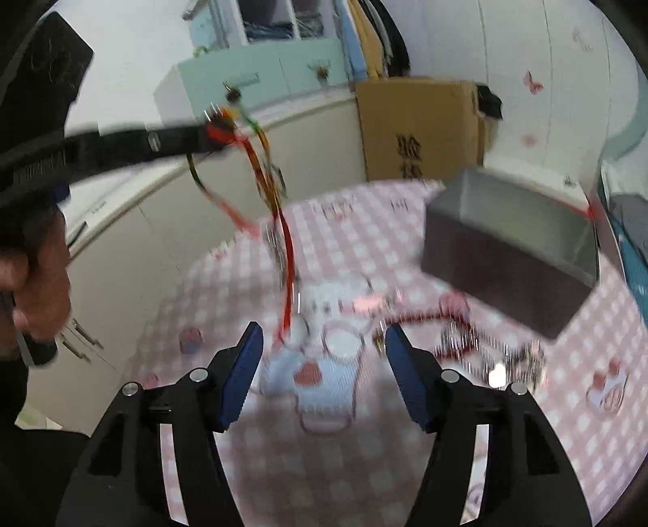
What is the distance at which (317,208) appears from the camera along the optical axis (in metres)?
0.319

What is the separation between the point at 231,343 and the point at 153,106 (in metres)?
1.074

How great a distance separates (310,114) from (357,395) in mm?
851

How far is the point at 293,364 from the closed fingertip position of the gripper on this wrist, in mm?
58

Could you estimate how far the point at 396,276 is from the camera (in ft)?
0.692

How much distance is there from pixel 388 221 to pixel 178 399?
25.7 centimetres

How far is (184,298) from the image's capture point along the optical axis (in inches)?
9.57

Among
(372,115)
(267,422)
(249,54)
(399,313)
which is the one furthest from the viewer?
(372,115)

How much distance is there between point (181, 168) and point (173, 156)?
0.550 metres

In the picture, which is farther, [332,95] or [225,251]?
[332,95]

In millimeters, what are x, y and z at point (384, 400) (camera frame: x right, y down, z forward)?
(39, 85, 138)

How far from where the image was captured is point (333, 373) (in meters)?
0.159

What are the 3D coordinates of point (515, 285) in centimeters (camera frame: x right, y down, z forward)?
(13.2, 1.5, 13.5)

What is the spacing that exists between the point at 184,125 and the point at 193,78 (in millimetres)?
693

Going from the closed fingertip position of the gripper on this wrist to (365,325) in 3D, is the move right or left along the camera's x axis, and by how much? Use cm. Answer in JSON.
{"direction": "right", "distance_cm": 3.0}

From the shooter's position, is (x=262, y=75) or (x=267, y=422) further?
(x=262, y=75)

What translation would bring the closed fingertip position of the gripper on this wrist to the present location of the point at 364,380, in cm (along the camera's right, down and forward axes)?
(2.6, 3.9, 2.2)

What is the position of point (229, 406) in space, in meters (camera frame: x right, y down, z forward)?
(-0.030, 0.045, 0.066)

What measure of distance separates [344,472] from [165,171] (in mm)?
687

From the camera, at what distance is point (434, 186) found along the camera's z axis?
0.308 m

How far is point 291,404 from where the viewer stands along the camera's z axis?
0.481 feet

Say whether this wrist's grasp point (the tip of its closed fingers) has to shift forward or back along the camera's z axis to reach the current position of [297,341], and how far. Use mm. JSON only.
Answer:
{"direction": "forward", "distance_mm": 54}

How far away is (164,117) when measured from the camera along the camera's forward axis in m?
0.717

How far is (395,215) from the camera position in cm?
27.6

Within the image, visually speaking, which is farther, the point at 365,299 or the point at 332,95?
the point at 332,95

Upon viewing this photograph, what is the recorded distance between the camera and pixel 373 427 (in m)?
0.126

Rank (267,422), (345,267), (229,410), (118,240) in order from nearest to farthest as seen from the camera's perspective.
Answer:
(229,410), (267,422), (345,267), (118,240)
